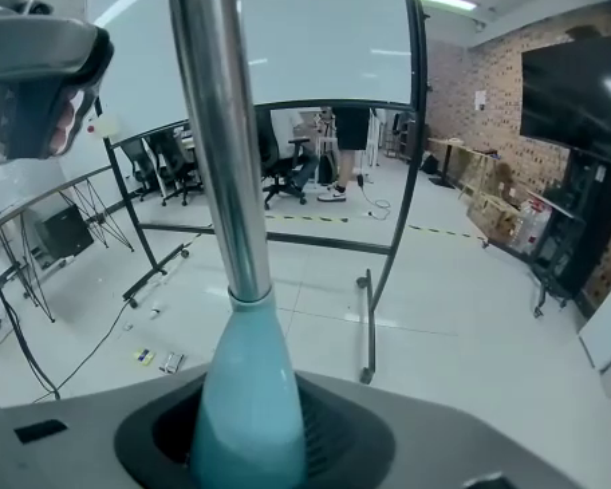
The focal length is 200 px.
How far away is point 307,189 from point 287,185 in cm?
43.2

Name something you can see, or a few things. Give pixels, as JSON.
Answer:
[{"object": "teal sleeve", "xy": [239, 383]}, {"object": "metal pole", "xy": [217, 99]}]

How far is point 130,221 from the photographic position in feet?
6.343

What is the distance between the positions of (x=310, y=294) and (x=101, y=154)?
363.9cm

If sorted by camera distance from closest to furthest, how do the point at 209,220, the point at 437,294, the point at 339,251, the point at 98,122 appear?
the point at 98,122, the point at 437,294, the point at 339,251, the point at 209,220

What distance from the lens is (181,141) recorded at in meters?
2.022

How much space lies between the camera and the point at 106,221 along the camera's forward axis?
1953 millimetres

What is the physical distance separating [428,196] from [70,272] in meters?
4.187

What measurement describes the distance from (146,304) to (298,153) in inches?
71.37

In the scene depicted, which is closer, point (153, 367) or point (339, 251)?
point (153, 367)

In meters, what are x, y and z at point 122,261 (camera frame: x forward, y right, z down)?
(1.223, -1.469, 0.108)

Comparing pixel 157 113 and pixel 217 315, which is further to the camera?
pixel 217 315

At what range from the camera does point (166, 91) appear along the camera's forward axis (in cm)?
51.8

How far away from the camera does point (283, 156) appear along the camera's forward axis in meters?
1.895

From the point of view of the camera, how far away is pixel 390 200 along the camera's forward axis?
7.865 ft

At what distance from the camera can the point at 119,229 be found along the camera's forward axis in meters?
1.753

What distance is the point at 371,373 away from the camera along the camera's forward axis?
24.89 inches

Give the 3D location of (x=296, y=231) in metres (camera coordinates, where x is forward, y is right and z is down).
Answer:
(1.653, -0.068, -0.109)
